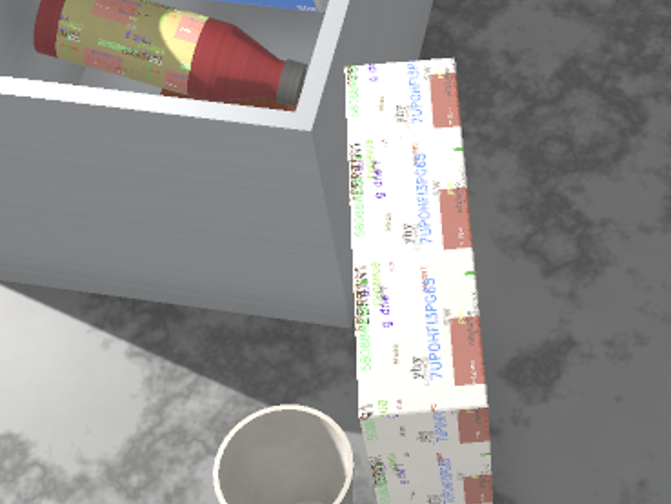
* **closer one (the cup seen at [290, 490], the box seen at [420, 344]):** the box
* **closer one (the point at [213, 2], the point at [284, 80]):** the point at [284, 80]
* **closer one (the point at [217, 28], the point at [431, 75]):** the point at [431, 75]
* **camera-to-bottle seen at [159, 44] distance:** 38.5 inches
* **depth to the point at [199, 26]:** 38.7 inches
* **the point at [60, 44] depth value:** 38.9 inches
* **depth at the point at [282, 79]:** 38.9 inches
* **estimated 3D distance, the box seen at [420, 344] to the bottle seen at [159, 44]:** 16.0 inches
